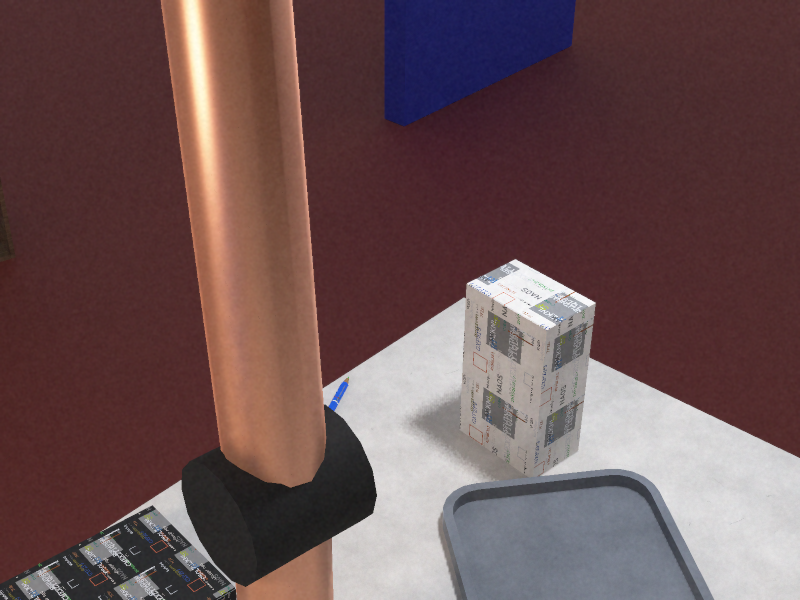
<question>Give me the range from the camera to the box at (525, 366). Report lengths in m. Roughly is fine. Answer in JSON.</question>
<answer>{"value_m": 1.0}</answer>
<question>Give me the range from the camera to pixel (496, 363). Report lengths in m. Roughly is fine. Answer in JSON.</question>
<answer>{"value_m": 1.0}</answer>
<question>Give me the range from the camera to pixel (626, 312). Report lengths in m. Roughly is fine. Answer in JSON.</question>
<answer>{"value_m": 2.6}</answer>
<question>Give me the range from the camera to pixel (316, 191). Report lengths in m. Roughly is fine. Answer in JSON.</question>
<answer>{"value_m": 3.0}</answer>
<question>Give me the range from the camera to pixel (522, 520). Report lengths in m. Roughly is fine. Answer in JSON.</question>
<answer>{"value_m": 1.0}</answer>
<question>Give me the range from the camera to pixel (126, 215). Report lengths in m. Roughly is fine. Answer in JSON.</question>
<answer>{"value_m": 2.9}</answer>
<question>Camera-to-pixel (126, 542) range, in m? Roughly is fine. Answer in JSON.</question>
<answer>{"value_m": 0.9}</answer>
<question>For this image, determine the depth of pixel (46, 95). Report lengths in m. Roughly is fine. Answer in JSON.</question>
<answer>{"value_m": 3.5}</answer>
